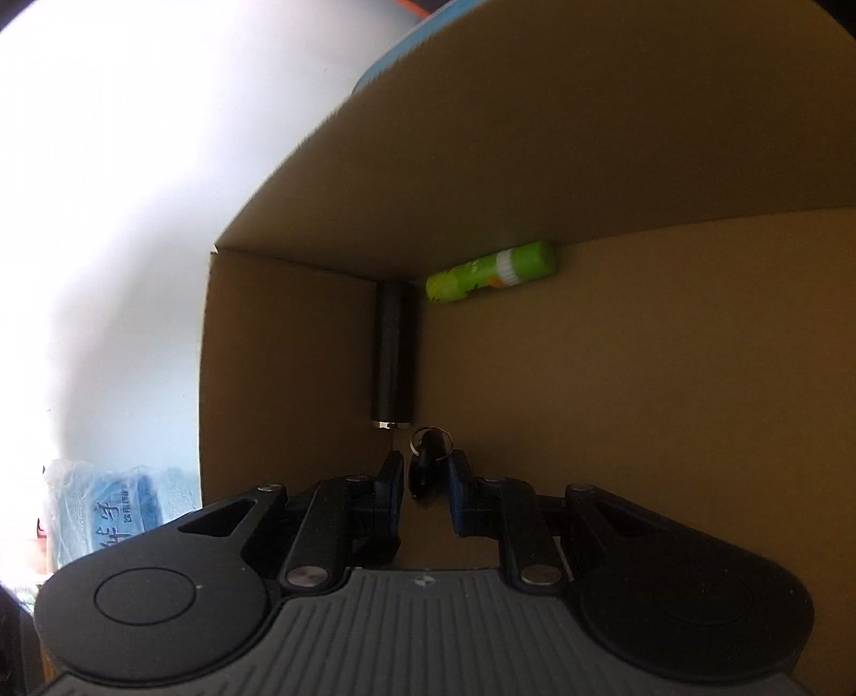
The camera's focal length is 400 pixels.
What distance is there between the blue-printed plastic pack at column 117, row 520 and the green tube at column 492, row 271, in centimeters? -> around 53 cm
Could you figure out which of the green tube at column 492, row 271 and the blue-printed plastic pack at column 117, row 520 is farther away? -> the blue-printed plastic pack
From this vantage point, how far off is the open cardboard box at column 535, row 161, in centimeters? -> around 9 cm
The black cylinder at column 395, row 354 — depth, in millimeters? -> around 206 mm
